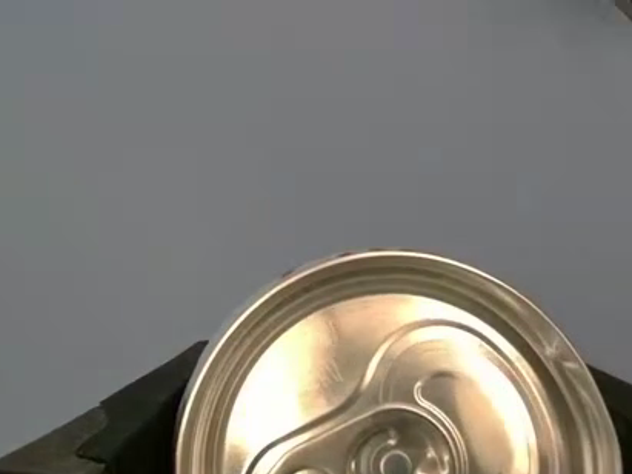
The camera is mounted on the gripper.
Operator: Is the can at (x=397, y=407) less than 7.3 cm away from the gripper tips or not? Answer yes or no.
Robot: yes
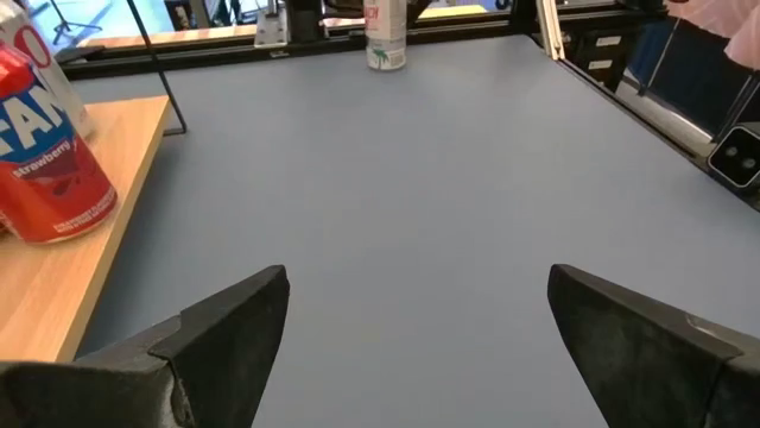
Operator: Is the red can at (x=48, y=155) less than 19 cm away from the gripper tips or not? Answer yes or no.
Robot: no
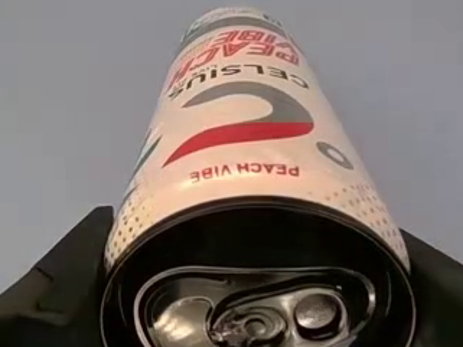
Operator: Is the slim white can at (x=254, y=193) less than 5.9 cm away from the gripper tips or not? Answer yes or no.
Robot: yes
